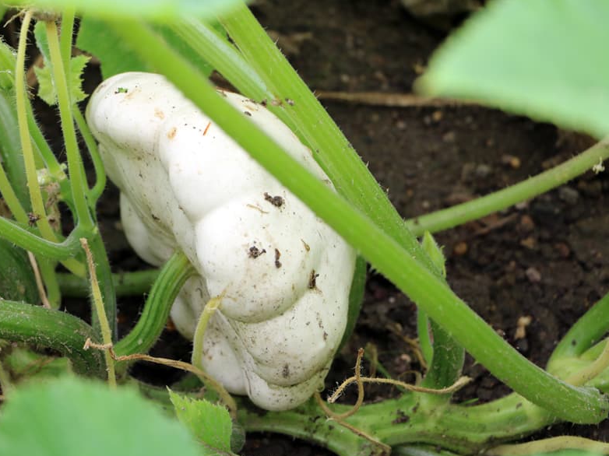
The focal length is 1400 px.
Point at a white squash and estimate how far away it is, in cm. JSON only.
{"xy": [227, 236], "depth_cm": 58.1}
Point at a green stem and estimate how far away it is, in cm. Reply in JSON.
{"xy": [316, 128], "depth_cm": 57.4}
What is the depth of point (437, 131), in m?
0.859
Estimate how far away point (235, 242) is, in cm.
58.1
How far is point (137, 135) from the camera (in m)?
0.616
